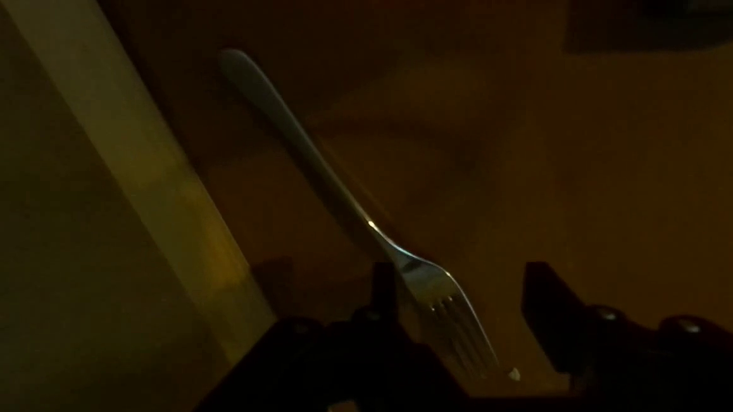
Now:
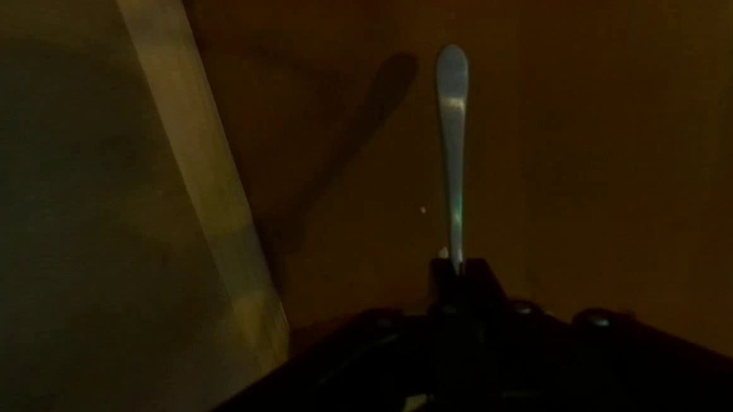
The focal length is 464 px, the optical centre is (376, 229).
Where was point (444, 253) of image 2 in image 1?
[514, 372]
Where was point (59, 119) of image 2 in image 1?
[97, 361]
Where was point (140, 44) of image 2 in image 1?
[166, 243]
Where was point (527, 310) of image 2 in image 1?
on the gripper
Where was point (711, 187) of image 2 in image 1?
out of view
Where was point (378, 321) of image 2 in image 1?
on the gripper
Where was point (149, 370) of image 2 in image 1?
out of view
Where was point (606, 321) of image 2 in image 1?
on the gripper
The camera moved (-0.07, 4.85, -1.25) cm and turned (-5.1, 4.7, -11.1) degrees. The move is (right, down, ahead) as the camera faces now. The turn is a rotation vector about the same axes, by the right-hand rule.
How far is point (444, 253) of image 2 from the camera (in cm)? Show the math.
In image 1: (514, 372)
Lens distortion: small
Corrected for the turn = (514, 372) rotated by (5.1, -4.7, 11.1) degrees = (446, 345)
Parallax in y = 345 - 253 = 92 px
Pixels from centre = 345 - 229 = 116 px
Depth = (focal length * move down - pixels from centre * move ahead) / parallax = (464 * 4.85 - 116 * (-1.25)) / 92 = (2250.4 - (-145)) / 92 = 2395.4 / 92 = 26.0 cm
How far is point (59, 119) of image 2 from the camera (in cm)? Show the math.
In image 1: (97, 361)
Lens distortion: small
Corrected for the turn = (97, 361) rotated by (5.1, -4.7, 11.1) degrees = (30, 262)
Parallax in y = 262 - 119 = 143 px
Pixels from centre = 262 - 229 = 33 px
Depth = (focal length * move down - pixels from centre * move ahead) / parallax = (464 * 4.85 - 33 * (-1.25)) / 143 = (2250.4 - (-41.25)) / 143 = 2291.65 / 143 = 16.0 cm
